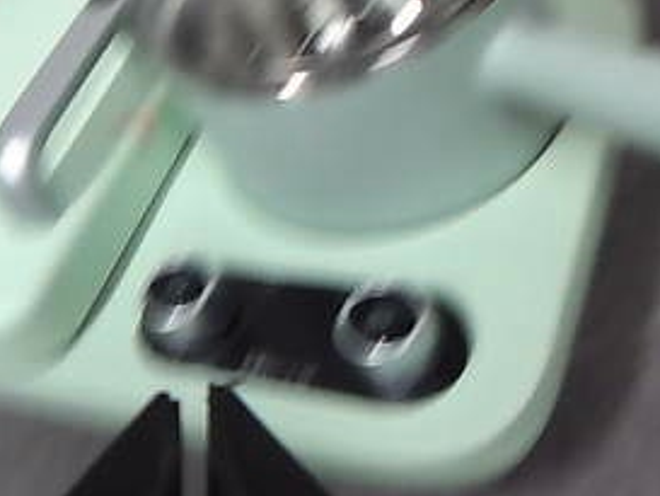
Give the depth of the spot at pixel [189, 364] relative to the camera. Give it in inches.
16.3 inches
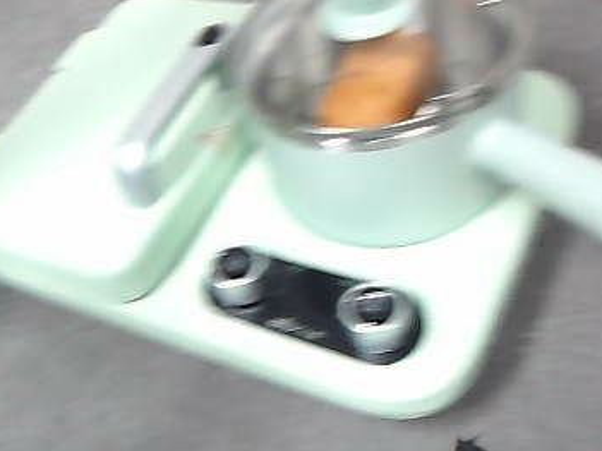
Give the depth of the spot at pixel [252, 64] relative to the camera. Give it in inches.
18.0 inches
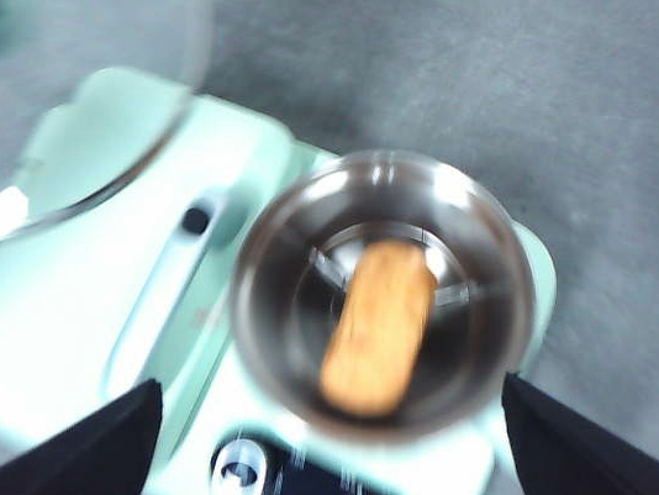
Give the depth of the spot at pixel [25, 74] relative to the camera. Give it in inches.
19.7 inches
